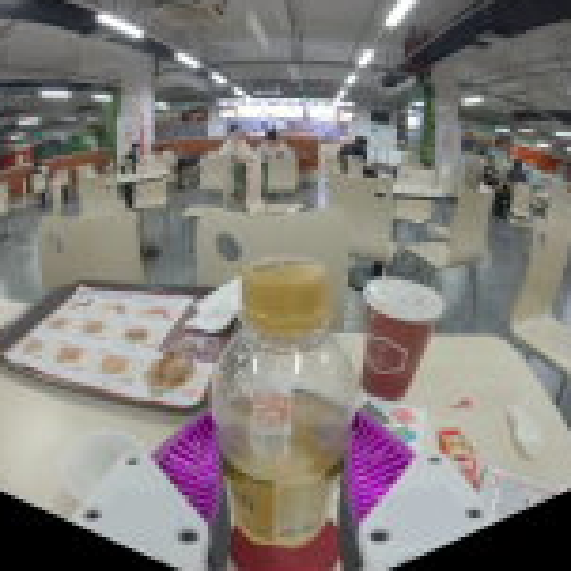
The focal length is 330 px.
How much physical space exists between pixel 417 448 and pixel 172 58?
21.704ft

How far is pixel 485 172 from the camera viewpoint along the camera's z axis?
5309 mm

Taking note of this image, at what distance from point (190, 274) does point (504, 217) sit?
5402mm

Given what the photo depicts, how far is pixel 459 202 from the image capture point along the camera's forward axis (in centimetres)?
138.0

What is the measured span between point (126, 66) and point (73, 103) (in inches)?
69.23

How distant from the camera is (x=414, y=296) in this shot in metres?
0.324

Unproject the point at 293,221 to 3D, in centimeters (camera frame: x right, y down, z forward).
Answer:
(1.6, -13.9, 70.8)

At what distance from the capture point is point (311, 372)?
0.095 metres

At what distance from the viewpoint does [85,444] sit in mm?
205

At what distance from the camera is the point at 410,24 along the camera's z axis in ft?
13.034

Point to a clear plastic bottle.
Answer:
(289, 383)

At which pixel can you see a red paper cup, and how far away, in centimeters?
[402, 338], 30.3 centimeters

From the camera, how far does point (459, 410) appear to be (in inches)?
12.90

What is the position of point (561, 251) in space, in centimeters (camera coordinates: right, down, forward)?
(111.2, -13.3, 96.6)

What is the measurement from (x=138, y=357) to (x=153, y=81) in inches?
299.89

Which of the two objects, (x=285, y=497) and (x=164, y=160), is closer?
(x=285, y=497)

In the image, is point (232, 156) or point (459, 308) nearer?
point (459, 308)

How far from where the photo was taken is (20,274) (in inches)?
95.88

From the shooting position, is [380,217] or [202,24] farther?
[202,24]
